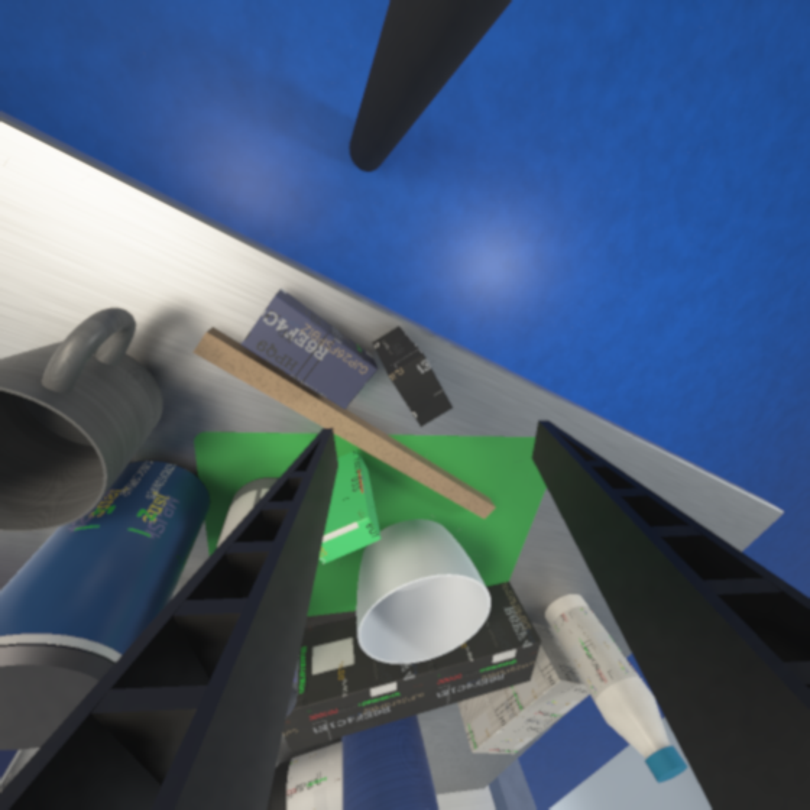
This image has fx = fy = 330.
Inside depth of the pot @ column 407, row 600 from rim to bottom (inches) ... 2 inches
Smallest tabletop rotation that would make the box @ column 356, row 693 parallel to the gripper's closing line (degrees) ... 0°
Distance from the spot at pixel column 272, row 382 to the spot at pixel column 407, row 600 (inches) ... 10 inches
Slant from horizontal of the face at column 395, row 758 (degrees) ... 87°
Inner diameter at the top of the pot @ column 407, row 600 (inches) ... 4 inches
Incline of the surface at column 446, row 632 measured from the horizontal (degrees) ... 87°
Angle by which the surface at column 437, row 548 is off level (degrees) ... 83°
